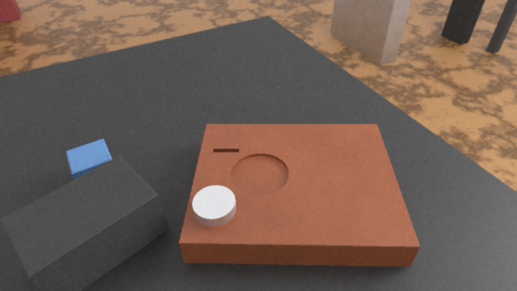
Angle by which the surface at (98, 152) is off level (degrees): 0°
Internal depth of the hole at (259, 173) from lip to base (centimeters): 0.3 cm
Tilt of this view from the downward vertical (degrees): 48°
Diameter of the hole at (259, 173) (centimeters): 5.3 cm
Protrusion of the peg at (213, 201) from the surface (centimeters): 1.0 cm
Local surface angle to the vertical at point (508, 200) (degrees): 90°
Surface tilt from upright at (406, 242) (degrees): 88°
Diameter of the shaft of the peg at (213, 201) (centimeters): 3.4 cm
